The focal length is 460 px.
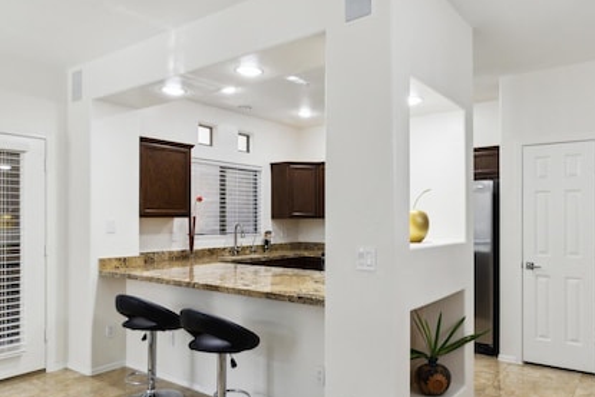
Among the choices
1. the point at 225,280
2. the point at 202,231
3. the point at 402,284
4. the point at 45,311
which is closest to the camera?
the point at 402,284

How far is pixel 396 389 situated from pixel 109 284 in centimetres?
311

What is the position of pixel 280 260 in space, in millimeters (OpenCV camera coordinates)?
(-205, 826, 6102)

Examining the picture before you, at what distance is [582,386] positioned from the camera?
11.3 ft

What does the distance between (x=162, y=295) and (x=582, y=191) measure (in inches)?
150

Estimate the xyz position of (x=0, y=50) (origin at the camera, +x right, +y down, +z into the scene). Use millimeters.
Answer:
(-2441, -1221, 4225)

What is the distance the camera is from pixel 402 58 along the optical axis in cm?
235

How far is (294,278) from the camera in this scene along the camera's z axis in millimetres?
3348

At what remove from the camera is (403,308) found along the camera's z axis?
230 centimetres

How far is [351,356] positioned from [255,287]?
82cm

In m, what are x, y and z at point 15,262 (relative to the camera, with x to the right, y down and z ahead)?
(-2.38, 0.56, 4.22)

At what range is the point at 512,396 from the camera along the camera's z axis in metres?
3.32

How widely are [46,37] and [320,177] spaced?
3.59 m

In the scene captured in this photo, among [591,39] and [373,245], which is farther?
[591,39]

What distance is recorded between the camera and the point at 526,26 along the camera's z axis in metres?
3.18

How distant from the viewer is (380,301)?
2.25 metres

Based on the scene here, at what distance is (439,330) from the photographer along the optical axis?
2932 millimetres

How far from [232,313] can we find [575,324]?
3010 mm

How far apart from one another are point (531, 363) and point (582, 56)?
281 cm

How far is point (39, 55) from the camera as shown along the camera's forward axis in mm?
4299

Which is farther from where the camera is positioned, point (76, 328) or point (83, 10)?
point (76, 328)

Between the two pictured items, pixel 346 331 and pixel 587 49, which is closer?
pixel 346 331

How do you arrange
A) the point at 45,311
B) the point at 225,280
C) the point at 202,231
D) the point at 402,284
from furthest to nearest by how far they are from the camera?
the point at 202,231 > the point at 45,311 > the point at 225,280 > the point at 402,284
